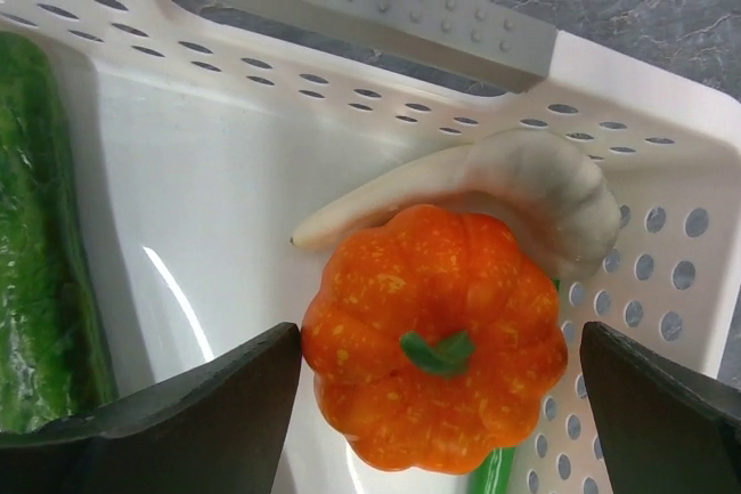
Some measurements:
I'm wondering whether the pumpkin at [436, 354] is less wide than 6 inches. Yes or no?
yes
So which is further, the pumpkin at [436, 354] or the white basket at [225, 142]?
white basket
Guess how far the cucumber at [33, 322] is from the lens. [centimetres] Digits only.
12.9
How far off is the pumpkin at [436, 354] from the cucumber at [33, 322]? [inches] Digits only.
4.2
